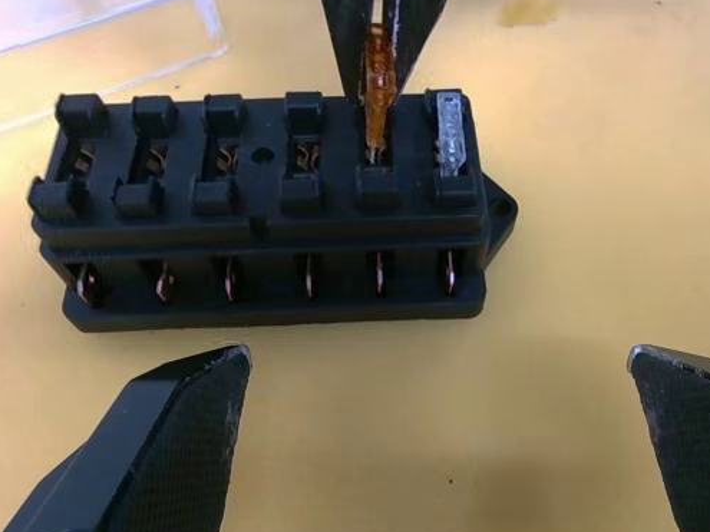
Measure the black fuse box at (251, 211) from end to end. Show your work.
Physical size ~ 9.8 cm
Endpoints: (35, 213), (515, 209)
Size in the image = sqrt((515 - 35)**2 + (213 - 209)**2) = 480 px
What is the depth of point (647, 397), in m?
0.092
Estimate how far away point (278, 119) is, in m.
0.116
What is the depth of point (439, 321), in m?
0.124
